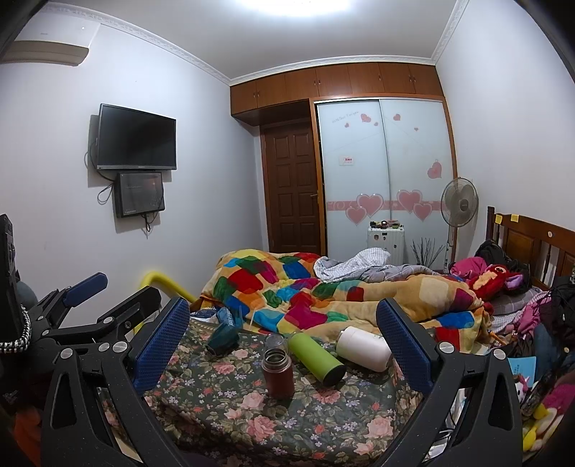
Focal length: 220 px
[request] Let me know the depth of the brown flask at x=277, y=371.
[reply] around 364 mm
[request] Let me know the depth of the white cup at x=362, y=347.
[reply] around 436 mm
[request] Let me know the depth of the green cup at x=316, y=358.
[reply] around 447 mm
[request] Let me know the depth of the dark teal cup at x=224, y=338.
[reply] around 558 mm
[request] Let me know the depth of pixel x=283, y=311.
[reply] around 951 mm
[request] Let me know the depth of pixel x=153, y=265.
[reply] around 1465 mm
